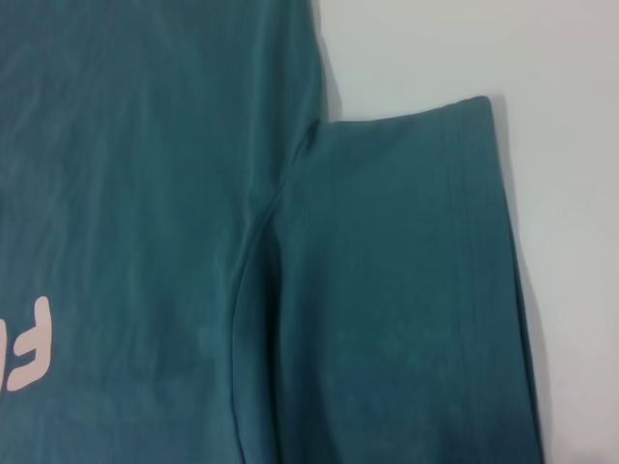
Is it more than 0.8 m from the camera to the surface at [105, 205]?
no
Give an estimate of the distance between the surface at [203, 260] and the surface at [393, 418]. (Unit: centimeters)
approx. 12 cm
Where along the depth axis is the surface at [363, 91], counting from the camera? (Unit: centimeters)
approx. 28 cm
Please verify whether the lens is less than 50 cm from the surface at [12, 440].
yes
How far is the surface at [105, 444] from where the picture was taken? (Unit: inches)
approx. 11 in
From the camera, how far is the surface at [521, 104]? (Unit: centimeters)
approx. 24 cm
